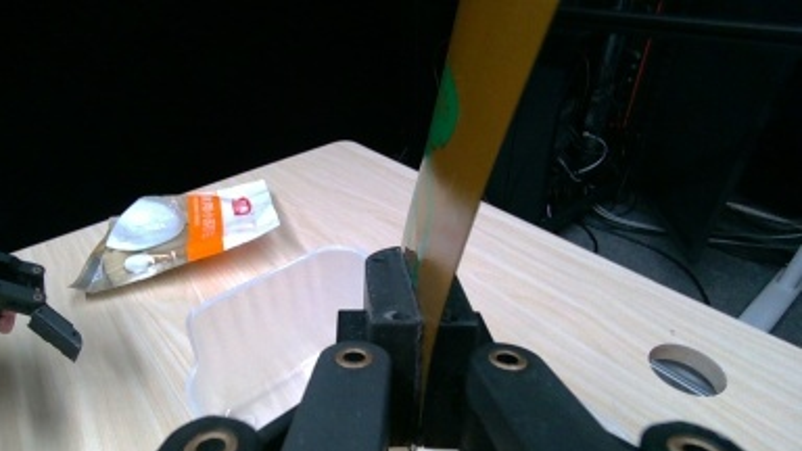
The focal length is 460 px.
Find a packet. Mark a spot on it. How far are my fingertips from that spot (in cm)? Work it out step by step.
Where the fingertips would meet: pixel (394, 277), depth ~ 11.2 cm
Packet: pixel (172, 230), depth ~ 49.2 cm
Ahead = object depth - fingertip depth = 49.2 - 11.2 = 38.0 cm
Right of the fingertips ~ -21.1 cm
Down from the fingertips ~ -2.8 cm
Distance = sqrt(ahead**2 + right**2 + down**2) = sqrt(38.0**2 + (-21.1)**2 + (-2.8)**2) = 43.6 cm
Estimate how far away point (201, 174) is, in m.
0.998
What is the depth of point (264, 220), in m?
0.491
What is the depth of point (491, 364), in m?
0.069
